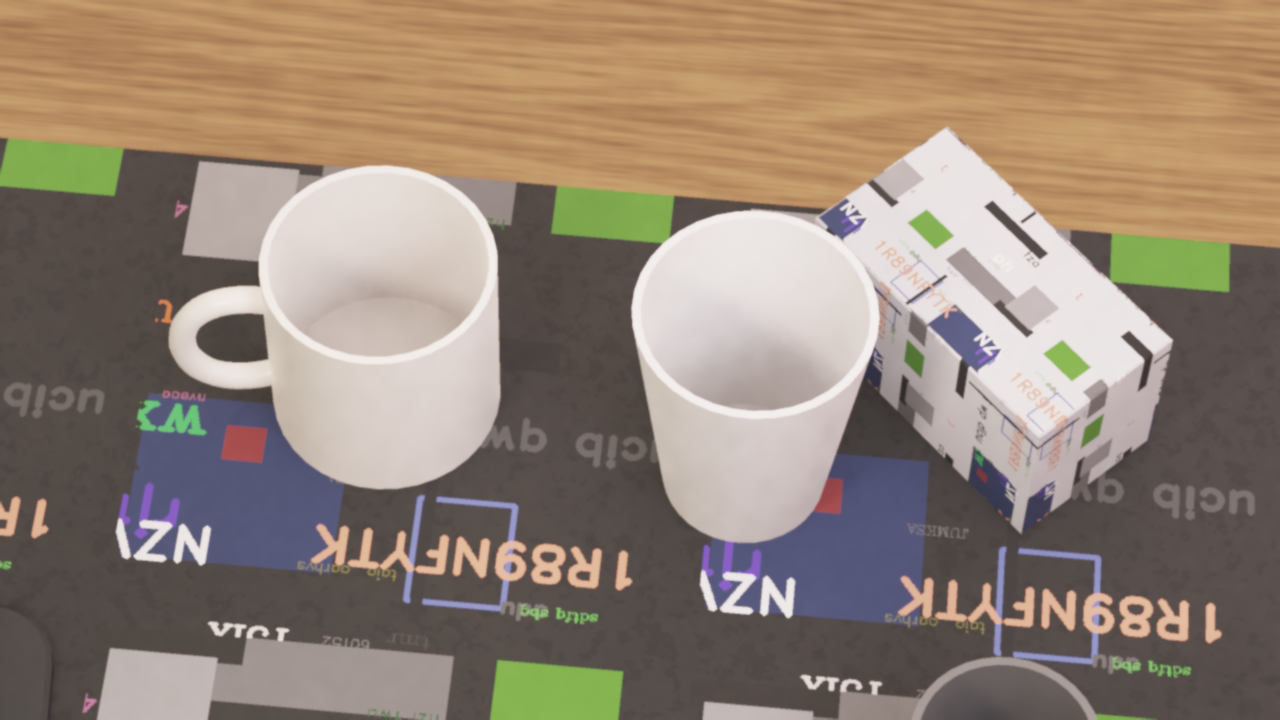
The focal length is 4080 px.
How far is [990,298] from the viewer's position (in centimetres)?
153.3

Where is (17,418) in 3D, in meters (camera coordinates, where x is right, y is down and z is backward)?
(-0.241, 0.023, -1.582)

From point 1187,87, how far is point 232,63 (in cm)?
64.8

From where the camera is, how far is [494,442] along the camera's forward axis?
158.0cm

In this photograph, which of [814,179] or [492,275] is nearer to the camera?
[492,275]

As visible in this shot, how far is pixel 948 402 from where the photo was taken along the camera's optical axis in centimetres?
154.7

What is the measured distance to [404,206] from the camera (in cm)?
155.5

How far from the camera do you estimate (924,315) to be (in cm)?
152.8

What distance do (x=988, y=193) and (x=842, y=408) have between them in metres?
0.126

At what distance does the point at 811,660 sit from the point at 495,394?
16.1 centimetres

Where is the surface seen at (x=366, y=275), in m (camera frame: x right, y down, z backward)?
(-0.107, -0.033, -1.595)

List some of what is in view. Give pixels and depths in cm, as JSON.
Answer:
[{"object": "cup", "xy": [751, 350], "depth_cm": 156.0}]

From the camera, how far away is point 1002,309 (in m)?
1.530

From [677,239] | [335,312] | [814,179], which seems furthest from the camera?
[814,179]

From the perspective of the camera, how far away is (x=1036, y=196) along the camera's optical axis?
2719mm

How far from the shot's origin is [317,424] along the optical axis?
1.541 meters

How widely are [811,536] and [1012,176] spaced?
1.197 m
